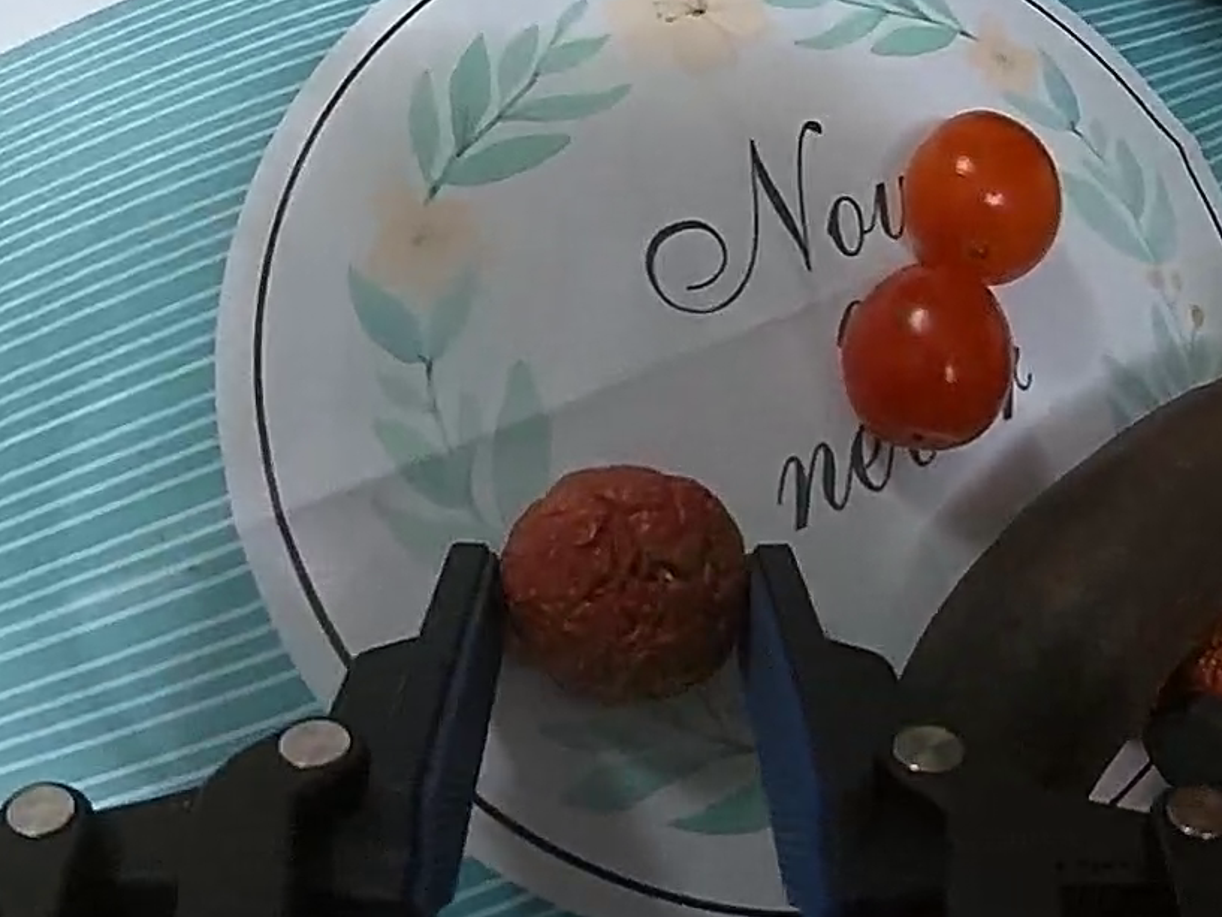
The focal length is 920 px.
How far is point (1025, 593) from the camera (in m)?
0.108
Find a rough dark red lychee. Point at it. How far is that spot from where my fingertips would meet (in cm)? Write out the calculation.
Where the fingertips would meet: at (603, 582), depth ≈ 13.1 cm
Rough dark red lychee: at (622, 582), depth ≈ 10.7 cm
Ahead = object depth - fingertip depth = 10.7 - 13.1 = -2.4 cm
Right of the fingertips ≈ 0.2 cm
Down from the fingertips ≈ -0.6 cm
Distance = √(ahead² + right² + down²) = √((-2.4)² + 0.2² + (-0.6)²) = 2.5 cm
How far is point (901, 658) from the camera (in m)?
0.129
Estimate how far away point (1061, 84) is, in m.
0.173
